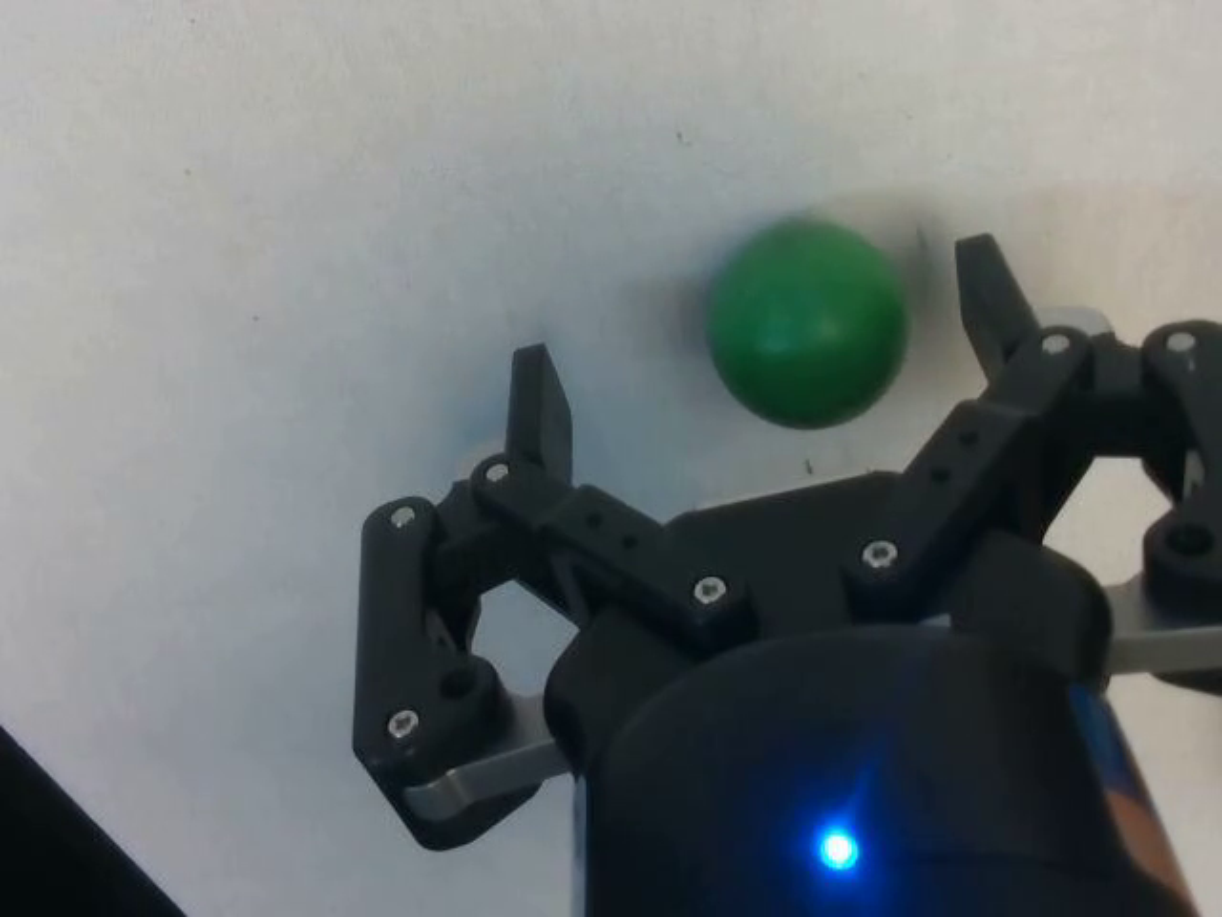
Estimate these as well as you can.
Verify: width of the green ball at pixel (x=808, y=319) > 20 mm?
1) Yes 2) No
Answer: 1) Yes
